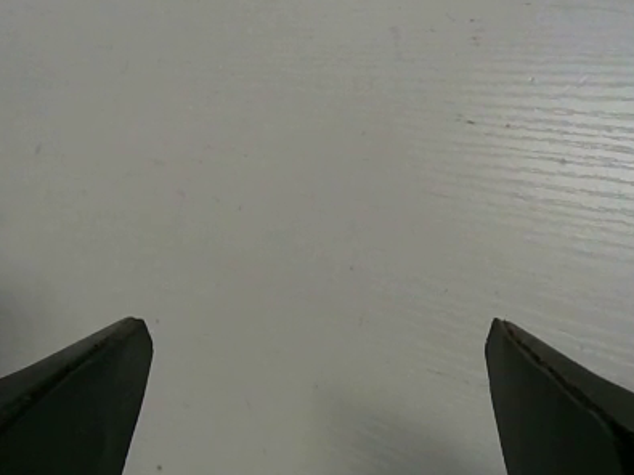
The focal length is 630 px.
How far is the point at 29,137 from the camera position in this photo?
384 millimetres

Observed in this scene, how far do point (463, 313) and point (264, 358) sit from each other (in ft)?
0.301

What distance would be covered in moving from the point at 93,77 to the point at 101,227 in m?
0.085

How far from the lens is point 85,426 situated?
11.4cm

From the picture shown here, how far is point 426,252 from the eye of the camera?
0.230m

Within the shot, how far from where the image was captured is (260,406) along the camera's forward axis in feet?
0.872

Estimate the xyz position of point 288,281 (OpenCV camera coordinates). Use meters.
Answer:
(-0.012, 0.019, 0.265)

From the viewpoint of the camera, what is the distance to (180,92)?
31.4 centimetres

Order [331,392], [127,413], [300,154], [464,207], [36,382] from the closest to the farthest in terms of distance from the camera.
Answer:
[36,382], [127,413], [464,207], [331,392], [300,154]

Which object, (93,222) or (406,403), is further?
(93,222)

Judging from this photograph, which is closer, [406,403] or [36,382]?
[36,382]

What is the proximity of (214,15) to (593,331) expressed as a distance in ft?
0.729

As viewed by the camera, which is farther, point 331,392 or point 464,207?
point 331,392

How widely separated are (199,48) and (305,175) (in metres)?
0.094

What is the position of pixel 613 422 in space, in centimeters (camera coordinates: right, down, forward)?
(4.1, 2.6, 8.4)

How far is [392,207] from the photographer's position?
241mm

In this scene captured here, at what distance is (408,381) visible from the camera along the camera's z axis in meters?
0.229

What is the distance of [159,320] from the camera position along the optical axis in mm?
306

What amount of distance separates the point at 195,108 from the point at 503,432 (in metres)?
0.225

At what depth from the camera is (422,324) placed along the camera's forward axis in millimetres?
228

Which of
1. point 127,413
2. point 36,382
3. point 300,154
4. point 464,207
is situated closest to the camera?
point 36,382

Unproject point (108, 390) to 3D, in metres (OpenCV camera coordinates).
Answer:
(-0.041, 0.030, 0.124)

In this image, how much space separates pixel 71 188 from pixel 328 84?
17.2 cm
